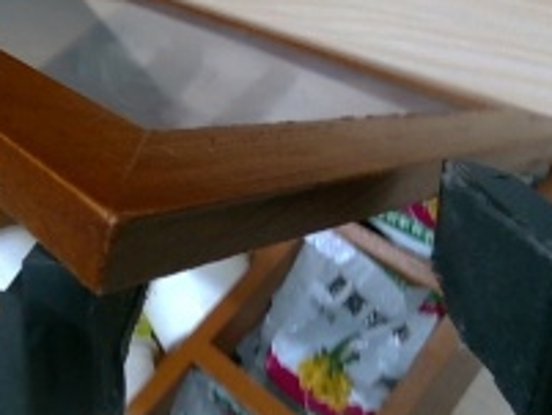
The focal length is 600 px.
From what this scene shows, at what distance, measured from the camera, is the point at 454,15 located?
346 millimetres

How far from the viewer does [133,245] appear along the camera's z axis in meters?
0.064

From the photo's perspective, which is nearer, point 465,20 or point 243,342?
point 243,342

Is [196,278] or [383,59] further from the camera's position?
[383,59]

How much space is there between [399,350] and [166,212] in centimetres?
13.8

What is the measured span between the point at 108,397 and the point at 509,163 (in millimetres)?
133

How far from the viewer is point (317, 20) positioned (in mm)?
372

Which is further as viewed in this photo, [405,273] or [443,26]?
[443,26]

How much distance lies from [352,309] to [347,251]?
0.019 metres

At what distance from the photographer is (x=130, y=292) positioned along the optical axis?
8.1 centimetres

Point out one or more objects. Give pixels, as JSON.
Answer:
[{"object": "lid", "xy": [127, 127]}]

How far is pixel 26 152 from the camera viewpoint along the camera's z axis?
0.224 feet

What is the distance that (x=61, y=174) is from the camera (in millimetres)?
65

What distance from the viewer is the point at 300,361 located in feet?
0.649

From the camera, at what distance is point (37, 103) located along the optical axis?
0.277 ft

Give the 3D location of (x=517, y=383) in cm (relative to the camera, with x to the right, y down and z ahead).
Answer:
(3.1, 2.2, 8.1)

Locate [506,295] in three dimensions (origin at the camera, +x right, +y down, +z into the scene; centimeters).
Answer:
(3.0, 1.1, 8.2)

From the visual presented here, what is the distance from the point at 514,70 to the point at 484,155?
0.602 ft
